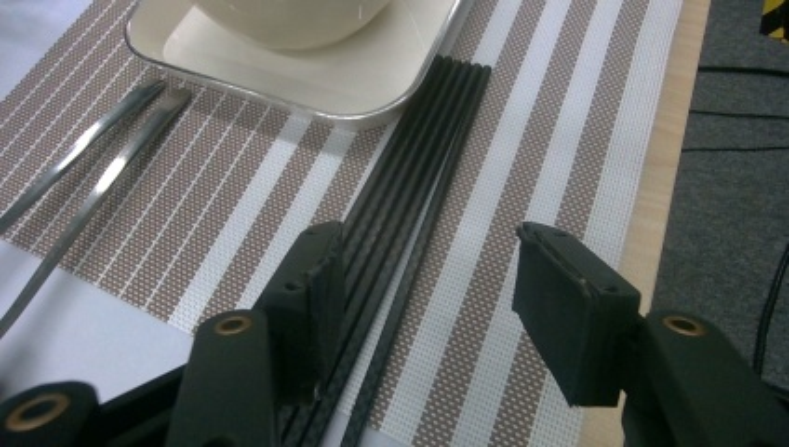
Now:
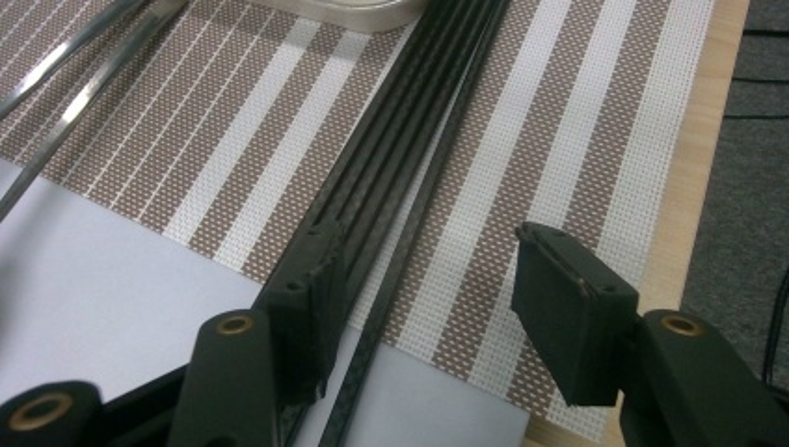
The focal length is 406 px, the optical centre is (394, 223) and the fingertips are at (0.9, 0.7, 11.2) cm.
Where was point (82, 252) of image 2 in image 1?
[93, 340]
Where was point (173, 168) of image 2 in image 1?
[177, 258]
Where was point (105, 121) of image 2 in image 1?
[114, 212]
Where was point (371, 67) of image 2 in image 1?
[356, 163]
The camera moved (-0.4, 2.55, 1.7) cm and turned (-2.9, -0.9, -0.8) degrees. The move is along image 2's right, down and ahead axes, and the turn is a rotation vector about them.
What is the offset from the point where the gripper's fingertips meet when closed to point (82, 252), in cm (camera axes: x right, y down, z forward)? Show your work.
In image 1: (93, 340)
Lens distortion: small
With the camera's turn undone = (93, 340) rotated by (2.9, 0.9, 0.8) degrees = (105, 313)
Parallax in y = 313 − 252 = 61 px
Pixels from centre = 313 − 223 = 90 px
Depth = (focal length × move down − pixels from centre × move ahead) ÷ parallax = (406 × 2.55 − 90 × 1.7) ÷ 61 = (1035.3 − 153) ÷ 61 = 882.3 ÷ 61 = 14.5 cm
Right of the camera = (x − centre x) × depth ÷ focal length = (82 − 394) × 14.5 ÷ 406 = -11.1 cm
Down from the camera = (y − centre y) × depth ÷ focal length = (252 − 223) × 14.5 ÷ 406 = 1.0 cm
From the fingertips = (right, down, depth) − fingertips = (-11.1, 1.0, 14.5) − (0.9, 0.7, 11.2) = (-12.0, 0.3, 3.3) cm
If I closed now, would that point be between the fingertips? no
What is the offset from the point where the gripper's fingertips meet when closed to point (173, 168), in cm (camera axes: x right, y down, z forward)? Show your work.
In image 1: (177, 258)
Lens distortion: small
With the camera's turn undone = (177, 258) rotated by (2.9, 0.9, 0.8) degrees = (185, 234)
Parallax in y = 234 − 168 = 66 px
Pixels from centre = 234 − 223 = 11 px
Depth = (focal length × move down − pixels from centre × move ahead) ÷ parallax = (406 × 2.55 − 11 × 1.7) ÷ 66 = (1035.3 − 18.7) ÷ 66 = 1016.6 ÷ 66 = 15.4 cm
Right of the camera = (x − centre x) × depth ÷ focal length = (173 − 394) × 15.4 ÷ 406 = -8.4 cm
Down from the camera = (y − centre y) × depth ÷ focal length = (168 − 223) × 15.4 ÷ 406 = -2.1 cm
From the fingertips = (right, down, depth) − fingertips = (-8.4, -2.1, 15.4) − (0.9, 0.7, 11.2) = (-9.3, -2.8, 4.2) cm
If I closed now, would that point be between the fingertips? no
